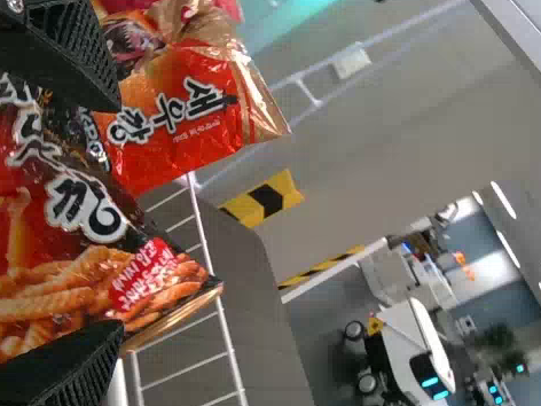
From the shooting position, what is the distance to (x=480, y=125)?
1579 millimetres

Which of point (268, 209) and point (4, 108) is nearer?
point (4, 108)

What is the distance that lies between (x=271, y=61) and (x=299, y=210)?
0.650 metres

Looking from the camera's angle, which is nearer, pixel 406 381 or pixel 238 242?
pixel 238 242

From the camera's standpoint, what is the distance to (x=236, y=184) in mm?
1737

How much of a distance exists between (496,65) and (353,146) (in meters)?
0.506

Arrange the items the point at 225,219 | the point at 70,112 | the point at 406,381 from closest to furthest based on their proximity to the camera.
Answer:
the point at 70,112 < the point at 225,219 < the point at 406,381

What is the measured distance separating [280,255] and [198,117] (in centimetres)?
168.4

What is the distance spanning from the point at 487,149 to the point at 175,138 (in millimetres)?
1667

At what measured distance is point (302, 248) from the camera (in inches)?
78.26

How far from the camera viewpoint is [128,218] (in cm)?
27.0

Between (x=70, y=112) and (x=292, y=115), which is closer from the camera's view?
(x=70, y=112)

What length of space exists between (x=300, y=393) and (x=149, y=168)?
31.34 inches

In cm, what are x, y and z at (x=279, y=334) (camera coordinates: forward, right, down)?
(103.8, 2.0, 30.4)

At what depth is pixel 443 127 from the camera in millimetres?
1532

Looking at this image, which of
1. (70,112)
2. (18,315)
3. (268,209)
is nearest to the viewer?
(18,315)

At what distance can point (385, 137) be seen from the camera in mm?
1489

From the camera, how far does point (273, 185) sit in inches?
64.26

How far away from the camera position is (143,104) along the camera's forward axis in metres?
0.345

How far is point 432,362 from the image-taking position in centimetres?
313.6

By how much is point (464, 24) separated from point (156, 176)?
146.0 centimetres

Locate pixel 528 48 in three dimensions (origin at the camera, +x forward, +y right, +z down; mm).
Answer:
(264, 156, -93)

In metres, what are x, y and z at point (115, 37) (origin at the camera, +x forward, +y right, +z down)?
(0.337, -0.113, -0.121)
